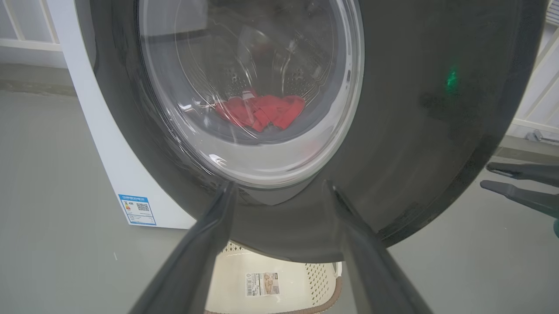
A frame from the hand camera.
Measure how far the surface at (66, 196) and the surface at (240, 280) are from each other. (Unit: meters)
0.56 meters
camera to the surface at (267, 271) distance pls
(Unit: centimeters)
50 centimeters
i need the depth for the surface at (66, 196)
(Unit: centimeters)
58 centimeters
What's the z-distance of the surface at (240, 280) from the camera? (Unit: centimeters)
47 centimeters
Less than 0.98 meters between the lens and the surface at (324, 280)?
yes
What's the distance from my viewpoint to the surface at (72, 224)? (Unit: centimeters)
52 centimeters
